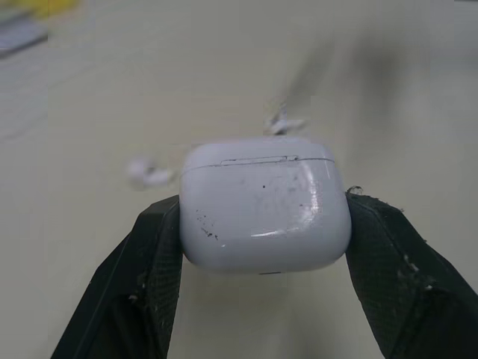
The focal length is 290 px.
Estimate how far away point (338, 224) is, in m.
0.082
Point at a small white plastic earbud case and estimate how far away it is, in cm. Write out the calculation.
Location: (264, 209)
Opposite edges: (180, 211), (345, 199)
Size in the image = √((345 - 180)² + (211 - 199)²) = 165 px
Physical size ≈ 4.9 cm
Distance from the camera = focal length · physical size / size in the image = 290 · 4.9 / 165 = 8.6 cm
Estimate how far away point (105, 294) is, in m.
0.060
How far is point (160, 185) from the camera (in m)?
0.190
